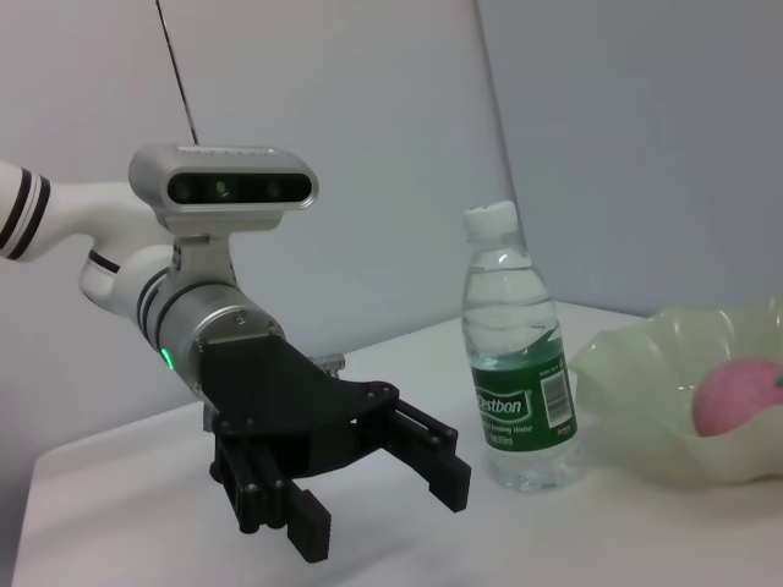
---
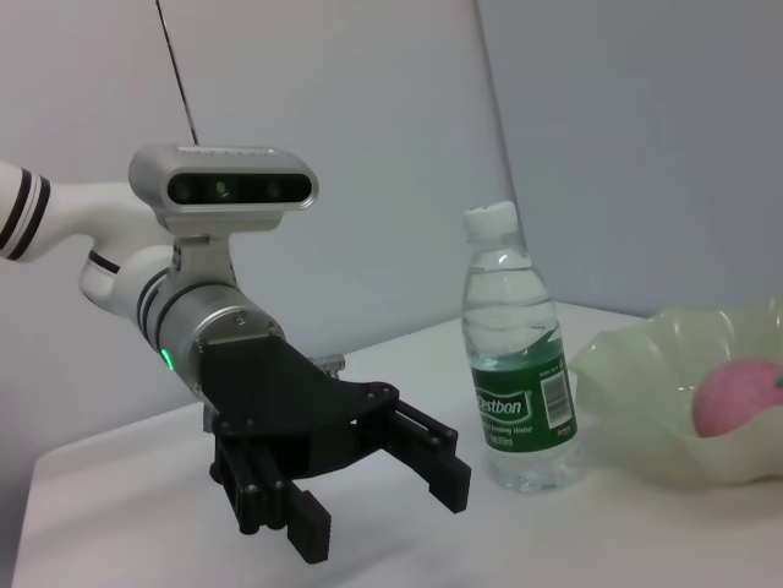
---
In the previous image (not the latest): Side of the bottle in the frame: right.
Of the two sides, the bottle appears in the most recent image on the right.
